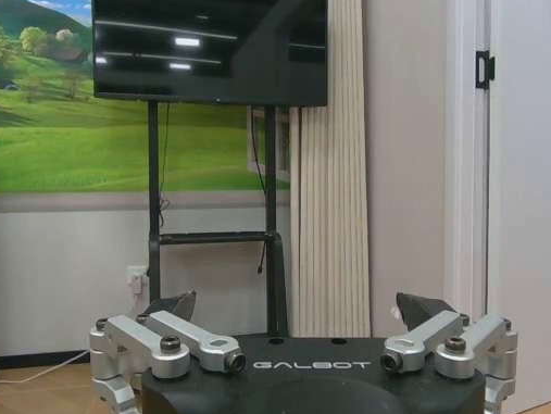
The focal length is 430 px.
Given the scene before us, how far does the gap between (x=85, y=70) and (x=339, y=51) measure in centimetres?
114.5

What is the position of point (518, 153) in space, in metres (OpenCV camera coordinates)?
(0.842, -0.185, 1.457)

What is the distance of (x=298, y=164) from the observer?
196.2 centimetres

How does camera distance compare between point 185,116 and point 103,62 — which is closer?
point 103,62

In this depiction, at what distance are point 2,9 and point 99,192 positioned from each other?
2.856 ft

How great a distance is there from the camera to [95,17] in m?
1.61

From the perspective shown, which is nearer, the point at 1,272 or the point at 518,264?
the point at 518,264

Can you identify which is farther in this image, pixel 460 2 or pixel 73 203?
pixel 73 203

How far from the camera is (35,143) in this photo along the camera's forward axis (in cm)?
184.4

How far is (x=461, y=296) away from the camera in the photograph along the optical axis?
1.44 metres

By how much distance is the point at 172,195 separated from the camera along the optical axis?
6.491ft

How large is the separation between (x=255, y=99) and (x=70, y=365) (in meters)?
1.44

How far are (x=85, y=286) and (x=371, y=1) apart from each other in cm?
185.7

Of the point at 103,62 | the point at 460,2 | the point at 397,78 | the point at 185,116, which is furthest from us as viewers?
the point at 185,116

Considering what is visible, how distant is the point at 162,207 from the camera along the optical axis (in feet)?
6.46

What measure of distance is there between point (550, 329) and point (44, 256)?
2.07m

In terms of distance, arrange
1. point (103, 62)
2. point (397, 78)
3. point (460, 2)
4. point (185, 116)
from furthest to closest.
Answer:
point (185, 116) → point (397, 78) → point (103, 62) → point (460, 2)

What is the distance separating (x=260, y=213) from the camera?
2071 millimetres

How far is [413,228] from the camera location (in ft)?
5.55

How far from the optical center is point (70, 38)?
1849mm

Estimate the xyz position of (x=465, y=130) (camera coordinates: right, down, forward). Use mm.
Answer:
(638, -256, 1416)

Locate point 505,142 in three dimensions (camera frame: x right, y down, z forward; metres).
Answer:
(0.783, -0.218, 1.432)

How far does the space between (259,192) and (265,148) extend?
9.08 inches
